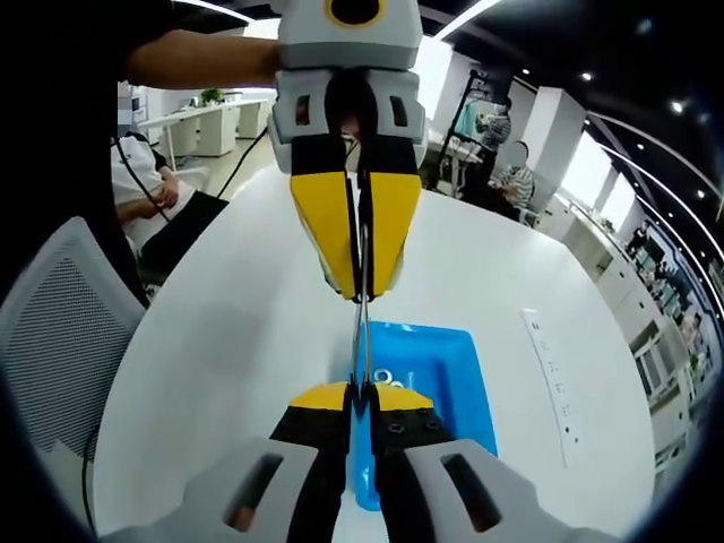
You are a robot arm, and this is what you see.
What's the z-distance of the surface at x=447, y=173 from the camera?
Approximately 2.10 m.
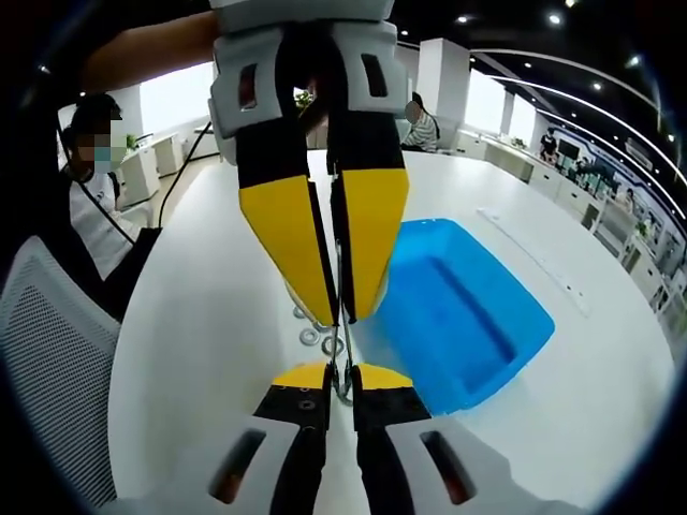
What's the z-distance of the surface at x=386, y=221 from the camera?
Approximately 0.07 m.
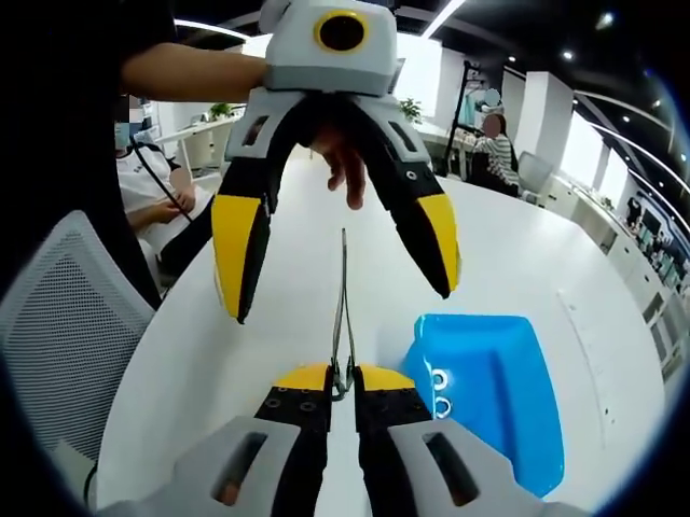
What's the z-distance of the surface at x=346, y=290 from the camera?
Approximately 0.25 m.
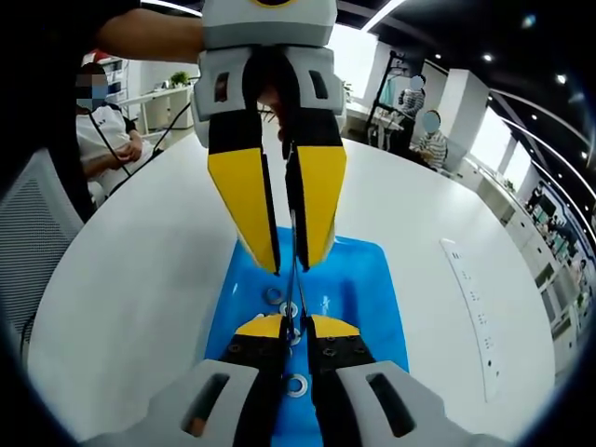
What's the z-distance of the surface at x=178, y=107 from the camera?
Approximately 2.29 m.
